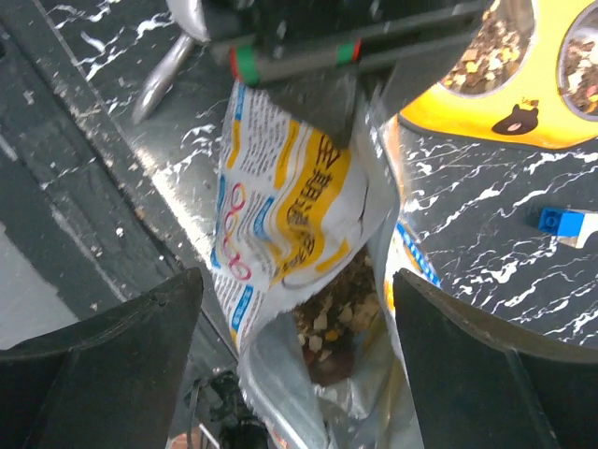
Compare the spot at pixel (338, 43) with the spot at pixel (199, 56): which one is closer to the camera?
spot at pixel (338, 43)
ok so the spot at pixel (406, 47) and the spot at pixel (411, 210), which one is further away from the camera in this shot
spot at pixel (411, 210)
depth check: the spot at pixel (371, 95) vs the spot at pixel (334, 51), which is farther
spot at pixel (371, 95)
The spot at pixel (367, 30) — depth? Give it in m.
0.079
